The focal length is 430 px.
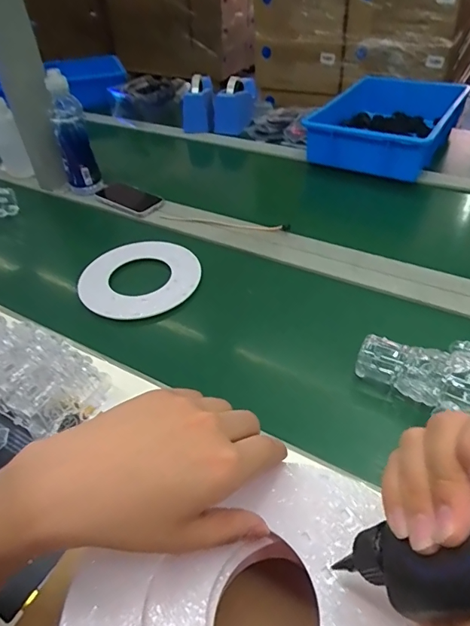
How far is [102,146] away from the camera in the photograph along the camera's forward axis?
1.190m

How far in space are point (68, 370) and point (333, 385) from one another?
487 millimetres

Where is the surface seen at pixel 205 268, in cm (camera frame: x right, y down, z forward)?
(-4.9, -7.2, 70.2)

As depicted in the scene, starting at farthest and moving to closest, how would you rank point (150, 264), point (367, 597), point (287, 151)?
point (287, 151) → point (150, 264) → point (367, 597)

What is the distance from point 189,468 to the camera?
0.749ft

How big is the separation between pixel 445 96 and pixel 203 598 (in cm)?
123.1

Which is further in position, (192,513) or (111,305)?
(111,305)

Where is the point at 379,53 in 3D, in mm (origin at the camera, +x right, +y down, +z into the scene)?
(589, -1059, 1747)

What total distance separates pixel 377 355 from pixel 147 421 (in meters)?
0.342

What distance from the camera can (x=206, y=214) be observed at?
0.835 m

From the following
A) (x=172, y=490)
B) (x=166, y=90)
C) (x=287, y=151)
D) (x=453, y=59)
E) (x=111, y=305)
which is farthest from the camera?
(x=453, y=59)

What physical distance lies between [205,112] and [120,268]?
0.613 m

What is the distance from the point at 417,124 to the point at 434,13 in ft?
2.626

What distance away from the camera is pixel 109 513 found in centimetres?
21.7

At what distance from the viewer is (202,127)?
1.140 m

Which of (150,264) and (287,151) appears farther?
(287,151)

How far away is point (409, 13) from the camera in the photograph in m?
1.624

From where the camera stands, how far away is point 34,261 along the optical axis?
42.84 inches

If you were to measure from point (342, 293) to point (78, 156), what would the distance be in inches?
24.40

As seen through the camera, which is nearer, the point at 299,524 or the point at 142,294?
the point at 299,524

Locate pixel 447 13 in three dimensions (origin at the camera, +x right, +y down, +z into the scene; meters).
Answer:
(0.782, -1.107, 1.578)

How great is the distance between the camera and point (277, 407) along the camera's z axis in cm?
81.1

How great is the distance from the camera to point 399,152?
863 millimetres
